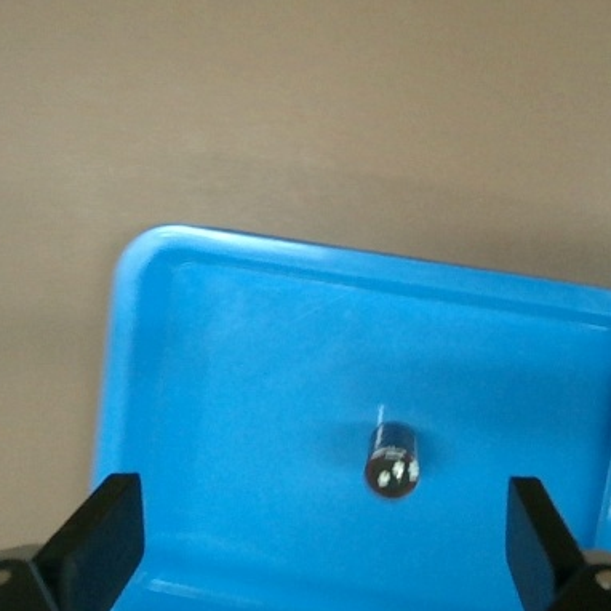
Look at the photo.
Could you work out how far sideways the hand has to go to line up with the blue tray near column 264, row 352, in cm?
The lateral move that lines the hand up with the blue tray near column 264, row 352 is 5.1 centimetres to the left.
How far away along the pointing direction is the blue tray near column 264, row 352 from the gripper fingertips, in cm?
The remaining forward travel before the fingers are even with the blue tray near column 264, row 352 is 21.9 centimetres.
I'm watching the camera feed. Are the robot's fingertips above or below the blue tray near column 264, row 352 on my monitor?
The robot's fingertips appear below the blue tray near column 264, row 352 in the camera image.
